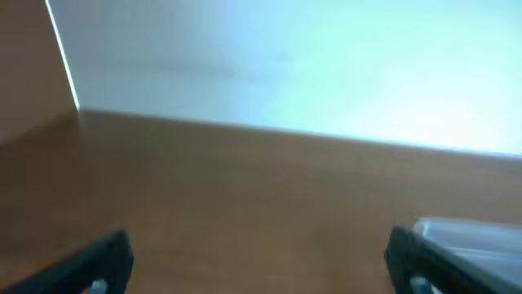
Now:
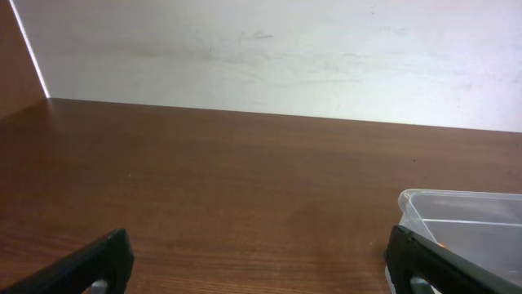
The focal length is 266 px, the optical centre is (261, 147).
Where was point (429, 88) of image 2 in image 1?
[447, 110]
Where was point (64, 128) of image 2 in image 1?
[91, 136]
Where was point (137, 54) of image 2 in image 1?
[162, 68]
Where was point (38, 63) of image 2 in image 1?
[71, 74]
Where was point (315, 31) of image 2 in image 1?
[334, 51]
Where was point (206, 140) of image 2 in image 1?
[225, 154]
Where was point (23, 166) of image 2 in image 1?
[55, 172]
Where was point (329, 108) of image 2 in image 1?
[346, 125]
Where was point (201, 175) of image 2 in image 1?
[220, 189]
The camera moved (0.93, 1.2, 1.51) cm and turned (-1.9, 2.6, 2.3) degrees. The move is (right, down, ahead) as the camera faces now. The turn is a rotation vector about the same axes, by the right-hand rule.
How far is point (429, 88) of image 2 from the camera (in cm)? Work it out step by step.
Same point in image 1: (447, 110)
Lens distortion: small
With the camera's turn undone = (447, 110) rotated by (1.9, -2.6, -2.3) degrees = (429, 95)
Disparity in y = 95 - 88 = 7 px, too small to triangulate
Depth by eye ≈ 58.0 cm
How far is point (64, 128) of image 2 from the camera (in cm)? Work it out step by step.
Same point in image 1: (91, 136)
Lens distortion: small
With the camera's turn undone = (91, 136) rotated by (1.9, -2.6, -2.3) degrees = (73, 134)
Disparity in x = 73 - 64 = 9 px, too small to triangulate
Depth by eye ≈ 51.9 cm
